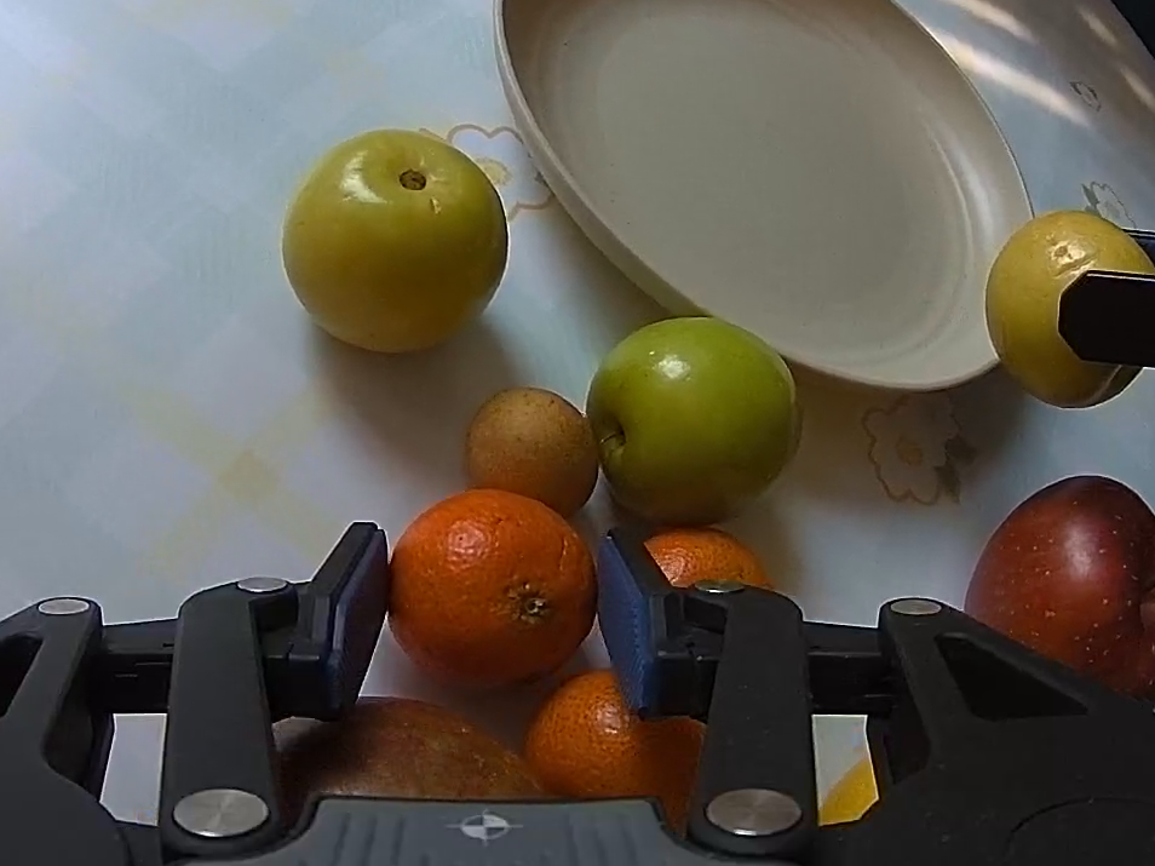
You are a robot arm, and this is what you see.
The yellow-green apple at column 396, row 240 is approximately 4.6 cm in width.
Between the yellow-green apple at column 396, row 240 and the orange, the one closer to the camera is the orange.
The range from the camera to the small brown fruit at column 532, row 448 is 17.8 cm.
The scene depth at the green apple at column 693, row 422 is 17.4 cm.
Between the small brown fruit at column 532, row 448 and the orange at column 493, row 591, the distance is 4.1 cm.
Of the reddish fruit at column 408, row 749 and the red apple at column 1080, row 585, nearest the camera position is the reddish fruit.
